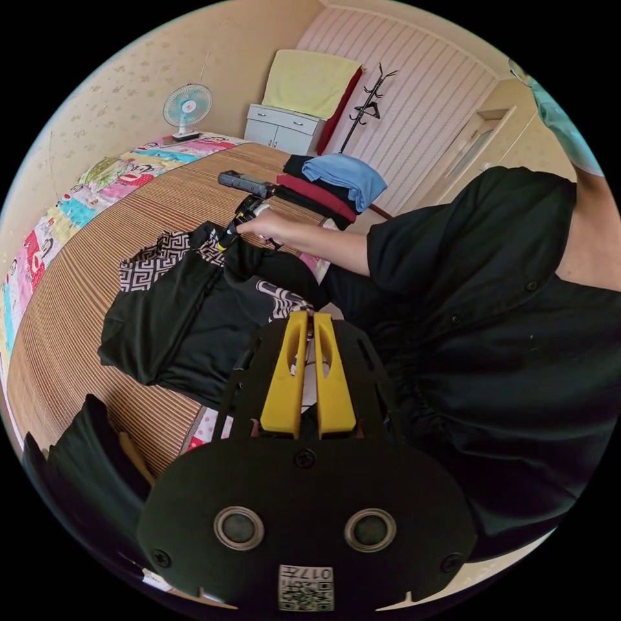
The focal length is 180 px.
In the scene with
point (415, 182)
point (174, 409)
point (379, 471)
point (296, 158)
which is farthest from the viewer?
point (415, 182)

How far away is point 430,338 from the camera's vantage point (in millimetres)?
248

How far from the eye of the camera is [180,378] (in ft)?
1.031

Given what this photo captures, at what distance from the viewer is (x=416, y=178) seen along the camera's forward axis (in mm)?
1868

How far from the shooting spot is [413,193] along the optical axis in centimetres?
206.3

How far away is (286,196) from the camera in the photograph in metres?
0.743

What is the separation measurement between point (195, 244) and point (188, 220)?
0.162 m

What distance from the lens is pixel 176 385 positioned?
305 millimetres

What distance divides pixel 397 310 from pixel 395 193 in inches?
109.29

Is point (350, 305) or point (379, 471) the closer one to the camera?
point (379, 471)

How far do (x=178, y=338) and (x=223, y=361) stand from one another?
118mm

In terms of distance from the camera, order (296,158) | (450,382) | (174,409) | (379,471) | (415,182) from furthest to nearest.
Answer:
(415,182), (296,158), (174,409), (450,382), (379,471)

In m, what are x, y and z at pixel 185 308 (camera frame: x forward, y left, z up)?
(0.376, 0.301, 0.020)

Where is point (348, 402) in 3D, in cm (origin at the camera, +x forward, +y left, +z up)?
(6.9, -1.5, -3.5)

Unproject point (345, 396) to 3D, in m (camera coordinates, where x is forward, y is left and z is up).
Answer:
(0.071, -0.014, -0.033)

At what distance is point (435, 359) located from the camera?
0.224 meters

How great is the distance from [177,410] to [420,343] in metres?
0.490

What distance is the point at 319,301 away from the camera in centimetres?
67.3

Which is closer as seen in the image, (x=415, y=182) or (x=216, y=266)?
(x=216, y=266)

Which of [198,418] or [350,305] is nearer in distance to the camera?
[198,418]

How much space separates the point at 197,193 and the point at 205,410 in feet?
2.740

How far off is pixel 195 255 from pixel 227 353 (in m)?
0.304

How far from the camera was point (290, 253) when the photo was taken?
563mm
